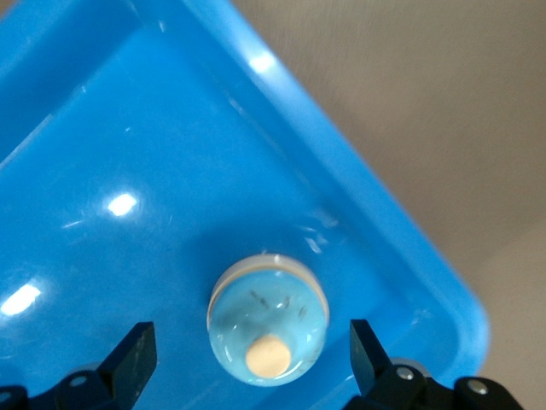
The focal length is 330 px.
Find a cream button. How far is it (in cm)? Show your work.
Pixel: (269, 357)
Edges: (253, 343), (283, 372)
Size in the image = sqrt((283 - 253)^2 + (372 - 343)^2) = 42 px
Physical size: about 2.0 cm
Distance = focal length * physical size / size in the image = 330 * 2.0 / 42 = 15.7 cm
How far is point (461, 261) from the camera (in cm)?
19.1
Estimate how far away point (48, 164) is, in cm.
17.0
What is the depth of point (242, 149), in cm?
17.2
